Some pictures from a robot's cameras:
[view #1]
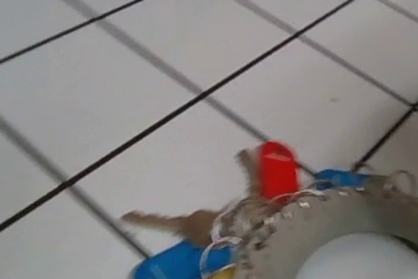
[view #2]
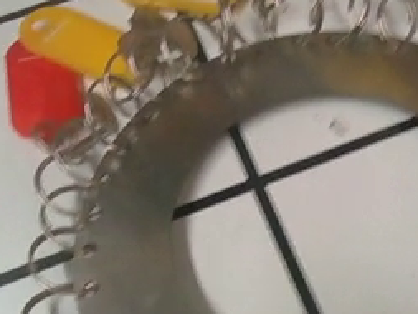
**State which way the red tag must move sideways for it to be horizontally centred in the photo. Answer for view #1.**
left

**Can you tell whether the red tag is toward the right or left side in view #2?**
left

